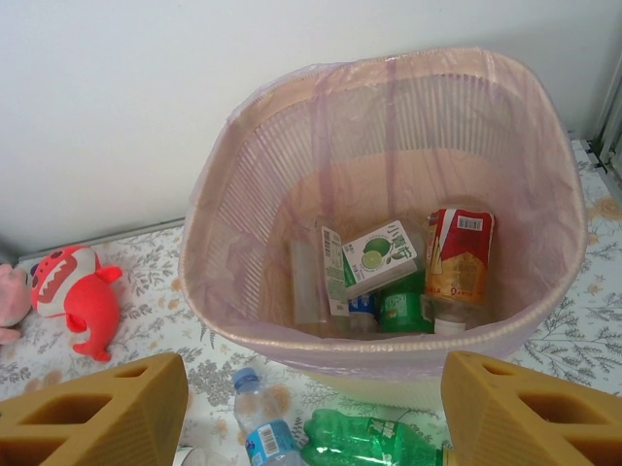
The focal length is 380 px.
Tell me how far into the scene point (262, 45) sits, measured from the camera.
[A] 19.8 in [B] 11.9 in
[A] 19.8 in
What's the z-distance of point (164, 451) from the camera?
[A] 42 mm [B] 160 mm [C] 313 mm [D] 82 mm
[D] 82 mm
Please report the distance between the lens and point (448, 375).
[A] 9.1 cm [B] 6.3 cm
[A] 9.1 cm
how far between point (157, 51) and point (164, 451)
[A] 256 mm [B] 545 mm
[B] 545 mm
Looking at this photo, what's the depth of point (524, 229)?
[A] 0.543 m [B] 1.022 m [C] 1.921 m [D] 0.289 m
[D] 0.289 m
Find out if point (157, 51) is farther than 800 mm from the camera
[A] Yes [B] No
[B] No
